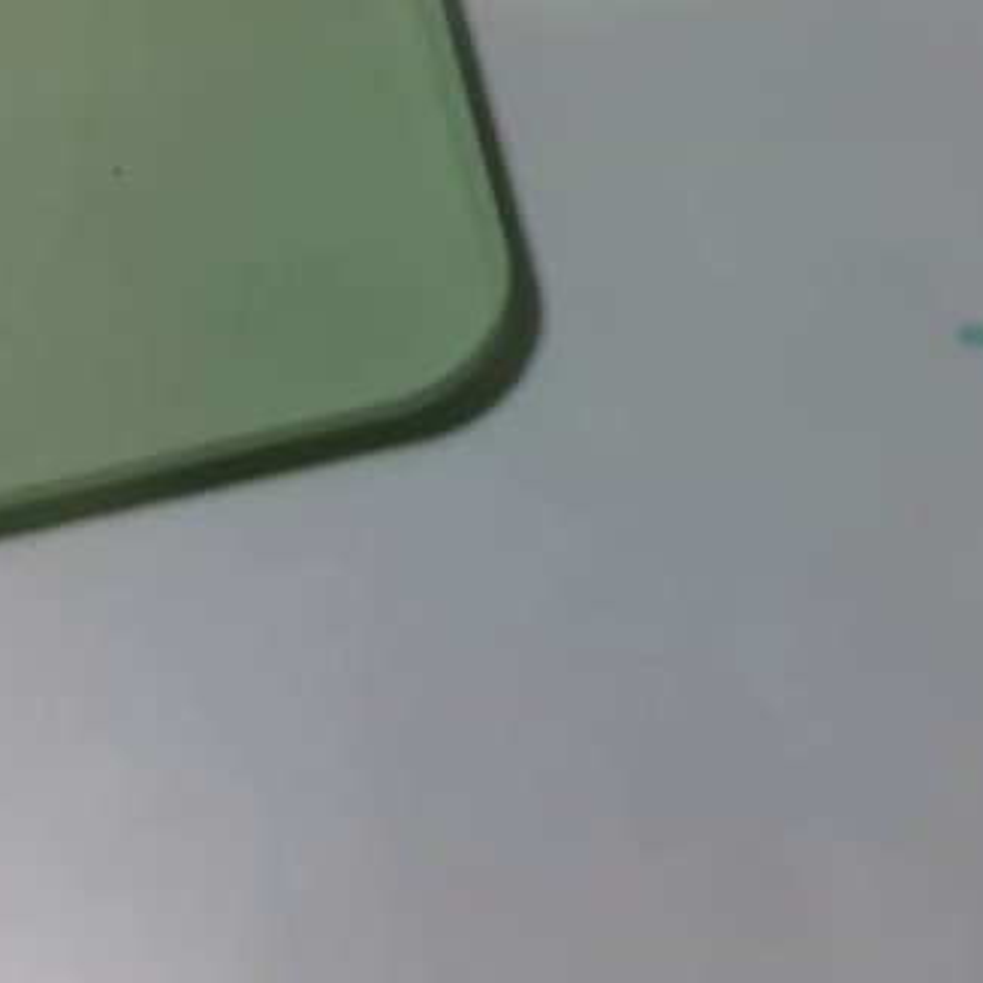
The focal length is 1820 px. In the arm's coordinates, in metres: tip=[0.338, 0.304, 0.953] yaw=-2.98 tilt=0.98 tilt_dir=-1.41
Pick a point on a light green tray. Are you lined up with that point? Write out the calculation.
Light green tray: pixel (64, 179)
Where the gripper would land if it went straight down: below the picture
Offset right in the picture ≈ -0.132 m
Offset up in the picture ≈ 0.221 m
Picture right, in the arm's axes = (cos(yaw), sin(yaw)) = (cos(-2.98), sin(-2.98)) = (-0.987, -0.161)
Picture up, in the arm's axes = (-sin(yaw), cos(yaw)) = (0.161, -0.987)
Move = offset right × picture right + offset up × picture up = -0.132 × (-0.987, -0.161) + 0.221 × (0.161, -0.987) = (0.166, -0.197) m
Goal = tip + move = (0.338, 0.304) + (0.166, -0.197) = (0.504, 0.107) m
Distance to move = √(0.166² + (-0.197)²) = 0.258 m
Lined up (within 0.02 m)? 0.258 ≥ 0.02, so no
